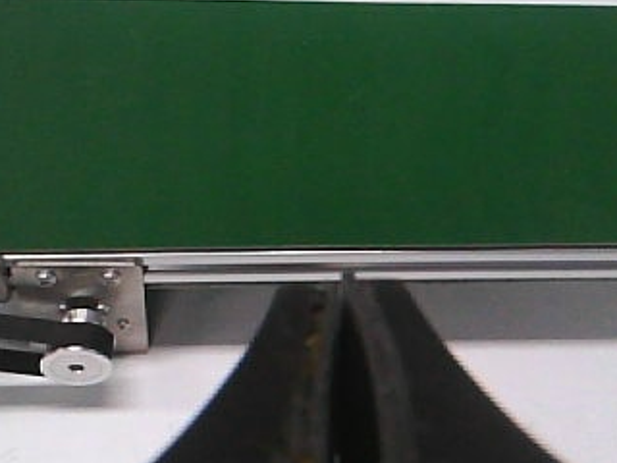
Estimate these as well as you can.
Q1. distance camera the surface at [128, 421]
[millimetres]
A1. About 404 millimetres

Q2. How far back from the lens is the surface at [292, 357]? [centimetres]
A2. About 9.9 centimetres

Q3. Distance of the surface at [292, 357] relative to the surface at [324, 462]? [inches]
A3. About 0.7 inches

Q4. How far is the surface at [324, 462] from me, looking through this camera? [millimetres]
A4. About 84 millimetres

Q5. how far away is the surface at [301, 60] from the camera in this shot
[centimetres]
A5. About 43.4 centimetres

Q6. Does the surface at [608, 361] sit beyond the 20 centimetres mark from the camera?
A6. Yes

